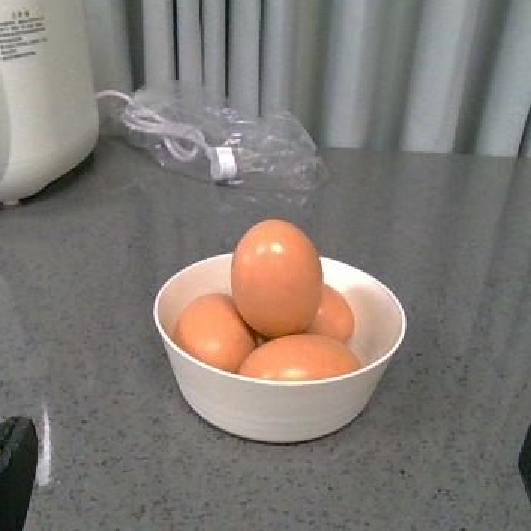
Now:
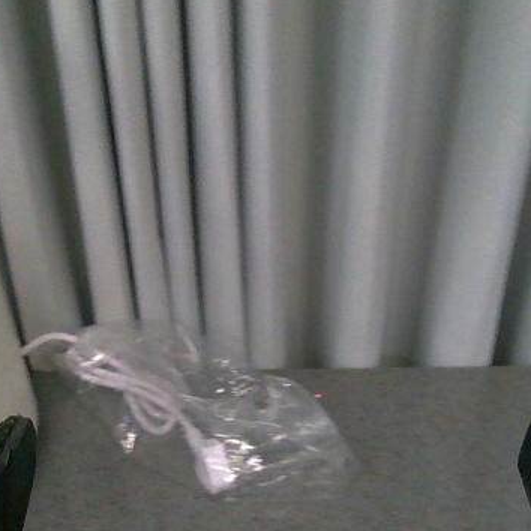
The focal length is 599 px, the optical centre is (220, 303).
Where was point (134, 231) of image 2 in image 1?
[181, 8]
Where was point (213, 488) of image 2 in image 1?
[222, 176]
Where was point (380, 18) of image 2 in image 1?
out of view
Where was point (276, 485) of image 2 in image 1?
[268, 172]
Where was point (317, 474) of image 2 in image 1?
[298, 174]
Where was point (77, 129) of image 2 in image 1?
out of view
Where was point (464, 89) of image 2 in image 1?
out of view
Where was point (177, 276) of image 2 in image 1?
[211, 51]
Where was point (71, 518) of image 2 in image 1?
[118, 188]
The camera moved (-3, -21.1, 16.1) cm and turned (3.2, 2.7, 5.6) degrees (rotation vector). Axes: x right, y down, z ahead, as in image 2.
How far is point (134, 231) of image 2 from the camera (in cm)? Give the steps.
Match in image 1: (181, 8)
Lens distortion: small
Corrected for the turn = (181, 8) rotated by (-3.2, -2.7, -5.6) degrees = (127, 53)
Parallax in y = 53 - 231 = -178 px
Pixels from centre = 53 - 303 = -250 px
Depth = (focal length * move down - pixels from centre * move ahead) / parallax = (599 * (-21.1) - (-250) * 16.1) / (-178) = (-12638.9 - (-4025)) / (-178) = -8613.9 / (-178) = 48.4 cm
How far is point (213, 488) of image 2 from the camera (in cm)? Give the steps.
Match in image 1: (222, 176)
Lens distortion: small
Corrected for the turn = (222, 176) rotated by (-3.2, -2.7, -5.6) degrees = (183, 212)
Parallax in y = 212 - 488 = -276 px
Pixels from centre = 212 - 303 = -91 px
Depth = (focal length * move down - pixels from centre * move ahead) / parallax = (599 * (-21.1) - (-91) * 16.1) / (-276) = (-12638.9 - (-1465.1)) / (-276) = -11173.8 / (-276) = 40.5 cm
